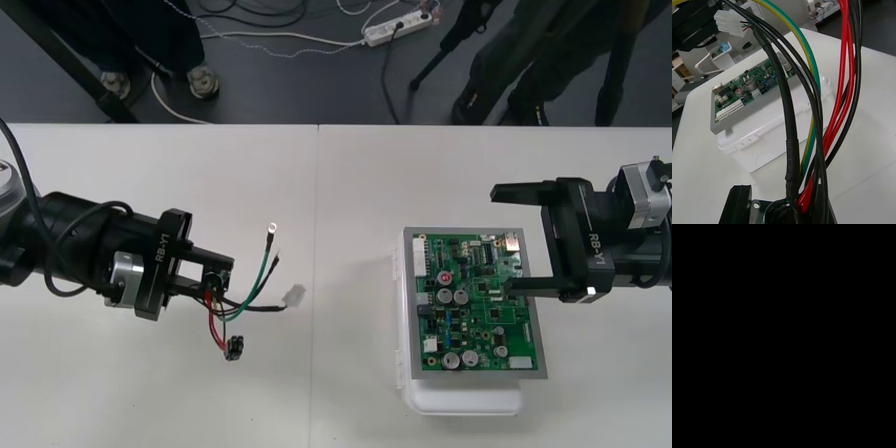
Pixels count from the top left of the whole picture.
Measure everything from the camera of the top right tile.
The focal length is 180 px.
[request] How far from the camera would you say the board at <751, 88> is in centimeters? Roughly is fine.
[reply] approx. 35 centimetres
[request] How much is the distance from the board at <751, 88> to pixel <690, 54> in centimeters? Roughly is fine.
[reply] approx. 174 centimetres
[request] What's the depth of pixel <736, 142> in this frame in centimeters? Roughly is fine.
[reply] approx. 34 centimetres
[request] Distance of pixel <751, 121> from the lens in centimeters? Roughly is fine.
[reply] approx. 34 centimetres
[request] distance camera pixel <757, 71>
Measure in centimeters. Roughly is fine.
[reply] approx. 42 centimetres
[request] How far does pixel <797, 80> lie from the point of view of this shot in centimeters? Roughly is fine.
[reply] approx. 33 centimetres
[request] Camera-to-pixel <776, 193> range in centimeters? Roughly is fine.
[reply] approx. 35 centimetres
[request] For this image, is pixel <690, 54> less than 100 centimetres away from the camera? Reply YES or NO.
[reply] NO
